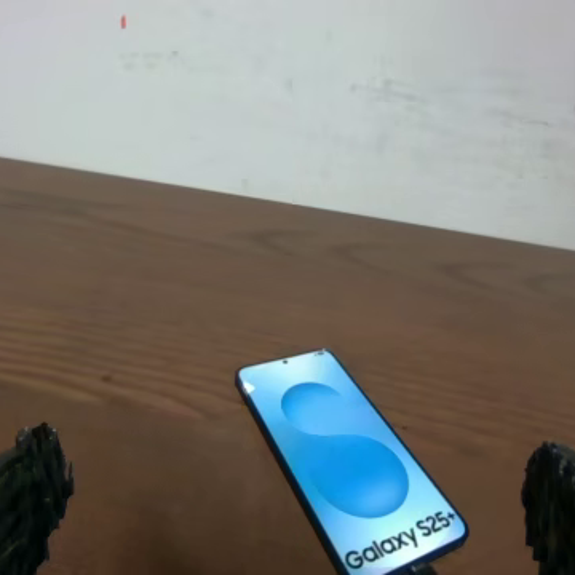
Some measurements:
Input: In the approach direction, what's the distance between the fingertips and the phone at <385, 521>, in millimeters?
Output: About 116 mm along the axis.
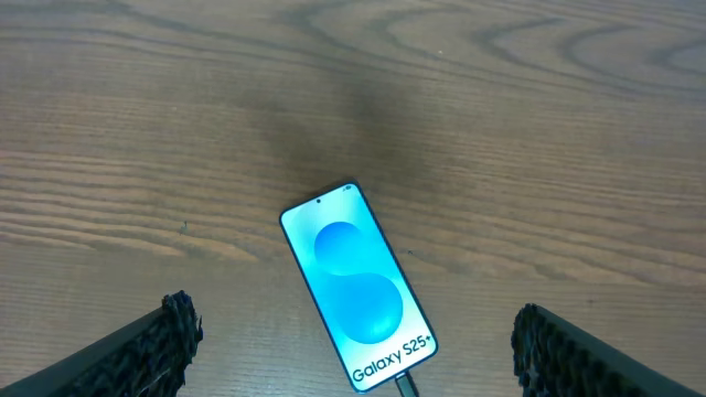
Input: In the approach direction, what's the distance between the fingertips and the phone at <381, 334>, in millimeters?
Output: About 135 mm along the axis.
